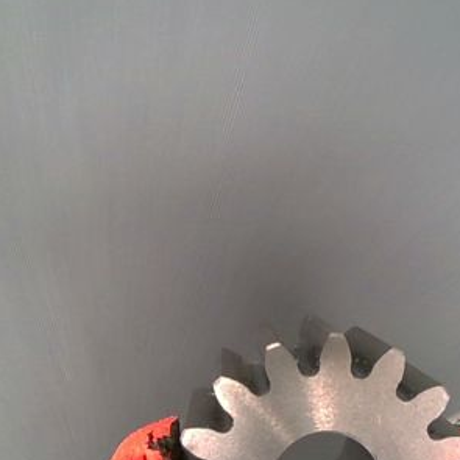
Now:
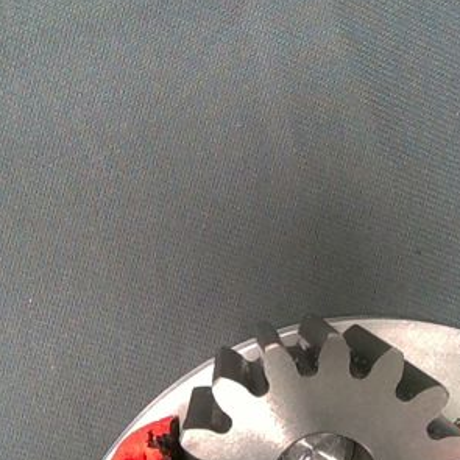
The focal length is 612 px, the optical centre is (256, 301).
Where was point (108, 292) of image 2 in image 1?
hidden
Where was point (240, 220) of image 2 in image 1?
out of view
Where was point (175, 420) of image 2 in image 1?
on the gripper
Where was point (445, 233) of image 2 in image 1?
out of view
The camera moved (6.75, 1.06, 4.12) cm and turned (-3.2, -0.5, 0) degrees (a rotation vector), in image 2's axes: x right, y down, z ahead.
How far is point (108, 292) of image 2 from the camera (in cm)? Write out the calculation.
In image 1: hidden, so can't triangulate
Estimated depth ≈ 13.0 cm
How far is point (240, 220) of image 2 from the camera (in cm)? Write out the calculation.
In image 1: out of view, so can't triangulate
Estimated depth ≈ 13.2 cm
